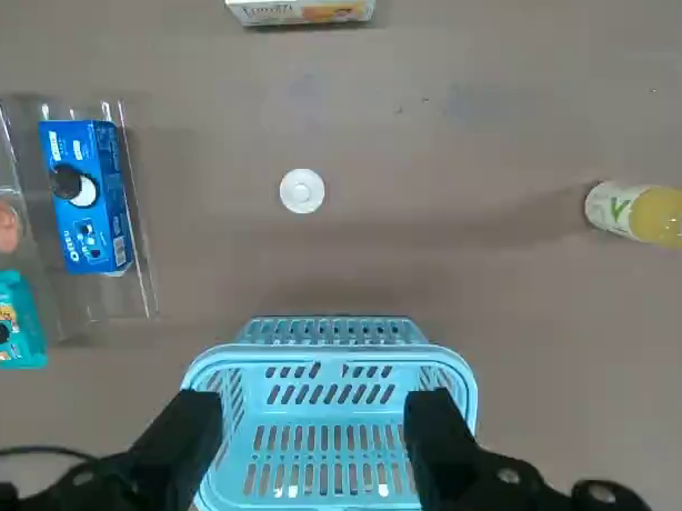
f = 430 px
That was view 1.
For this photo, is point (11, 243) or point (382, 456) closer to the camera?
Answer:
Point (11, 243).
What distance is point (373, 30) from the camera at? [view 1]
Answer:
52.8 centimetres.
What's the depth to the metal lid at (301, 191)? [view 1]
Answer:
56.7 centimetres.
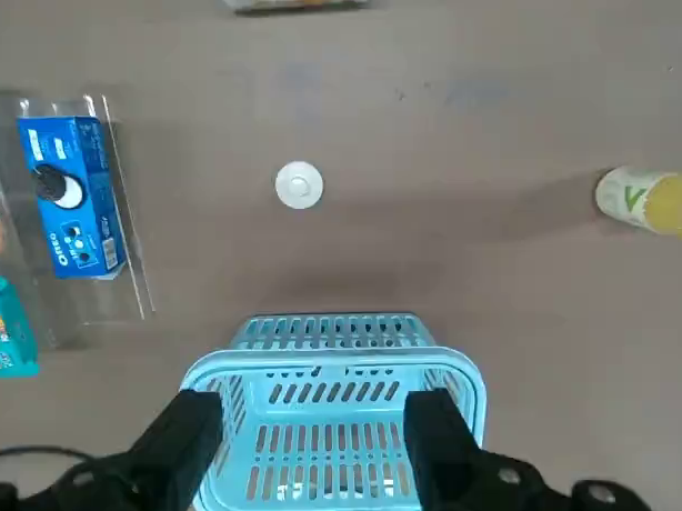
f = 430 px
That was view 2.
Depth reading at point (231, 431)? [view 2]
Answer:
56.0 centimetres.
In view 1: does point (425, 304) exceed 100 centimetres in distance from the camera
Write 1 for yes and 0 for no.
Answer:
0
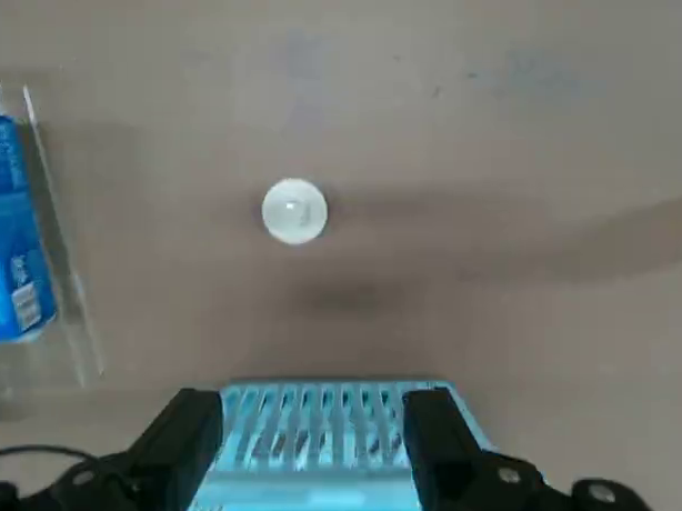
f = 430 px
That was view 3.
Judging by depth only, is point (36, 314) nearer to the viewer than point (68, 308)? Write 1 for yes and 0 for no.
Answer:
1
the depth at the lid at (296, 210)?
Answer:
39.8 centimetres.
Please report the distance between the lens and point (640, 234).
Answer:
41.3 centimetres.
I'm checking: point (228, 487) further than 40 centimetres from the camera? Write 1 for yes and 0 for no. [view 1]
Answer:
1
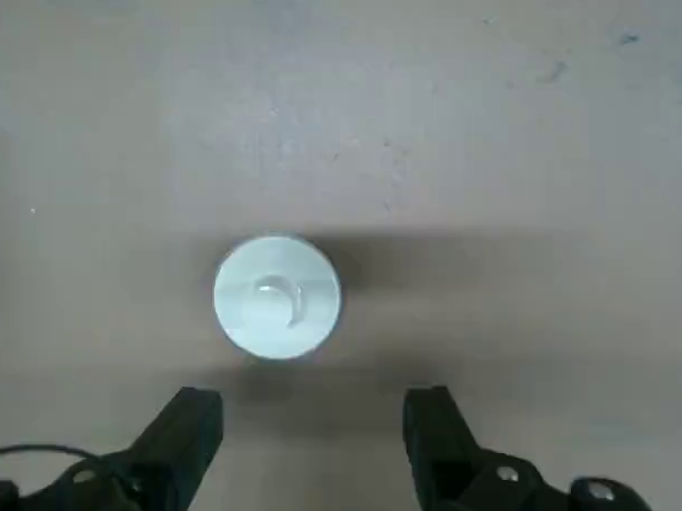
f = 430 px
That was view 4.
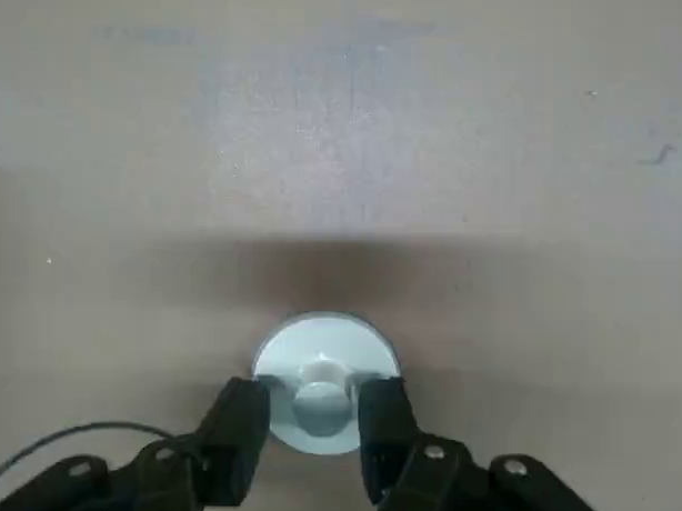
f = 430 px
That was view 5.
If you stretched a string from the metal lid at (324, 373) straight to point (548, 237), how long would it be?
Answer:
10.5 centimetres.
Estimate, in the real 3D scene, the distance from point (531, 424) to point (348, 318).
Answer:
9.3 centimetres.
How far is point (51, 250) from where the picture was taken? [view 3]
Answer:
41.3 centimetres.
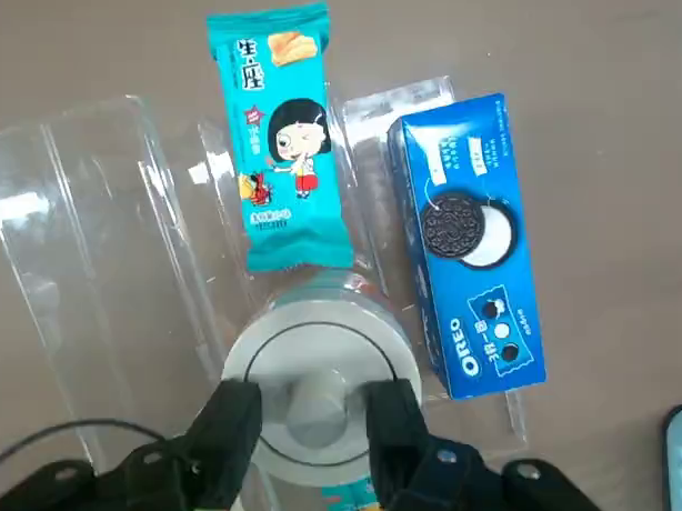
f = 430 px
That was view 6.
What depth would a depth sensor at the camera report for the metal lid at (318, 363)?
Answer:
15.9 centimetres.
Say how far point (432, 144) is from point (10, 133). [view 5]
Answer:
16.8 centimetres.
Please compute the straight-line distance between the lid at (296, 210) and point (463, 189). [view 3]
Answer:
15.7 centimetres.
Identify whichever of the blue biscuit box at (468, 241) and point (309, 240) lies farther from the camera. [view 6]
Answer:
The blue biscuit box at (468, 241).
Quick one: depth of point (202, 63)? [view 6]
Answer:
30.9 centimetres.
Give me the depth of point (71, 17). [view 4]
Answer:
19.3 centimetres.
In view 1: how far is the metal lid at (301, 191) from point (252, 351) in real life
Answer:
22.6 centimetres.
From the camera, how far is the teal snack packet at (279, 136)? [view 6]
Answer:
19.8 centimetres.
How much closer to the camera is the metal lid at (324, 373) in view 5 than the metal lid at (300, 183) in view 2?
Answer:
37.9 centimetres.
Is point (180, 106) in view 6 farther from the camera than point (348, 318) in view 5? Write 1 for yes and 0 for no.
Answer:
1
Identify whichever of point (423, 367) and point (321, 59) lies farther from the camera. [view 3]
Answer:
Point (423, 367).
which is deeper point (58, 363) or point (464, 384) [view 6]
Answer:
Point (58, 363).
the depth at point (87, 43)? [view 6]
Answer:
30.5 centimetres.
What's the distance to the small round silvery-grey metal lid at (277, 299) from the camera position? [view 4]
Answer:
19.8 centimetres.
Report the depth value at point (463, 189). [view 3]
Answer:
40.1 centimetres.
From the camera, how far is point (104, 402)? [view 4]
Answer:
22.0 centimetres.
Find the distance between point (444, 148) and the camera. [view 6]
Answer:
24.2 centimetres.
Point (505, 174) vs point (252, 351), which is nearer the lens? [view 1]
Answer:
Point (252, 351).
